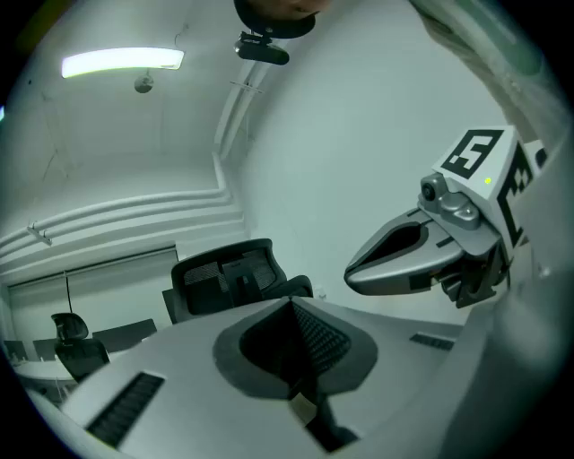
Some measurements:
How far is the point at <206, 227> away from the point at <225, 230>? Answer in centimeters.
25.3
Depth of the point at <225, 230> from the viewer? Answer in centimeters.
168.0
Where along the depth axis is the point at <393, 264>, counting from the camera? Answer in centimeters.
8.6
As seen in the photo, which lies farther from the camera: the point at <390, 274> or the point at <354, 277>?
point at <354, 277>
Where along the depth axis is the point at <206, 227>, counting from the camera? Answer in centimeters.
149.3
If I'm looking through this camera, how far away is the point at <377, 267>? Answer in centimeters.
9.7
